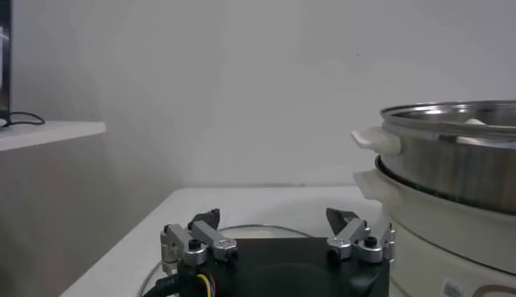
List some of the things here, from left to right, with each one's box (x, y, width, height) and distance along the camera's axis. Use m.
- white shelf: [0, 121, 106, 30], 0.374 m
- white electric steamer pot: [352, 102, 164, 195], 0.245 m

